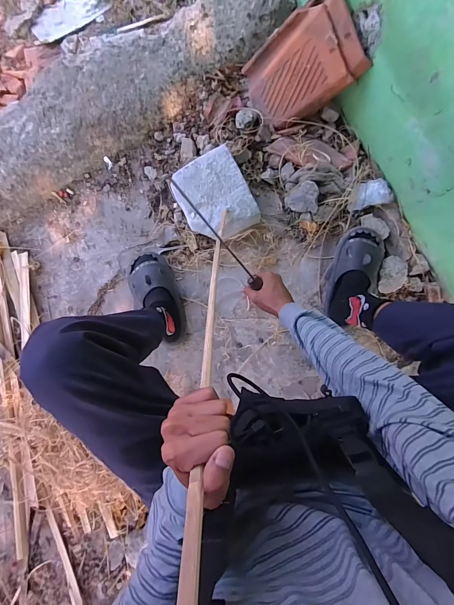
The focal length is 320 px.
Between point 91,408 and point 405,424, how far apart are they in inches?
16.03

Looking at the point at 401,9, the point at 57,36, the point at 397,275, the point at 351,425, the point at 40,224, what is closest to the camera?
the point at 351,425

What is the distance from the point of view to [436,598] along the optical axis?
223mm

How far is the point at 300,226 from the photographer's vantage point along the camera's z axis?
0.962m

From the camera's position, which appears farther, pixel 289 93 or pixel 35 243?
pixel 35 243

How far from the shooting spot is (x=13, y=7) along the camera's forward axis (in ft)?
5.005

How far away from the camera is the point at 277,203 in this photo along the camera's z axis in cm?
97.9

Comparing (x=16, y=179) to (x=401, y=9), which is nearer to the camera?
(x=401, y=9)

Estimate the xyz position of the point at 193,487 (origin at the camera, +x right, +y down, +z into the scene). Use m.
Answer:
(-0.029, 0.160, 0.276)

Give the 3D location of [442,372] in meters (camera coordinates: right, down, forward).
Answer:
(0.363, 0.118, 0.537)

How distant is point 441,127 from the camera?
2.189 feet

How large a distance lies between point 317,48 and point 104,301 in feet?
2.931

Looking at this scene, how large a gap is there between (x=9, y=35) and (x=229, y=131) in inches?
54.25

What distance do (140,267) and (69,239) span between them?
271 millimetres

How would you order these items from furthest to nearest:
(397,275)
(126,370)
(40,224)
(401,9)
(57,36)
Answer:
(57,36) > (40,224) > (397,275) > (401,9) > (126,370)

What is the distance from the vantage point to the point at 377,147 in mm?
873

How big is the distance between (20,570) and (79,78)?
146.4cm

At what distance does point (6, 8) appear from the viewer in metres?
1.540

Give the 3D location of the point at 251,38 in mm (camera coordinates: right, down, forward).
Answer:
(72, -773, 936)

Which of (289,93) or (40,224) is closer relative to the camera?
(289,93)

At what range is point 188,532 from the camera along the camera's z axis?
9.83 inches

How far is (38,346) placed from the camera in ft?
1.374

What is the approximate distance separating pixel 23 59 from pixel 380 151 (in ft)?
5.363
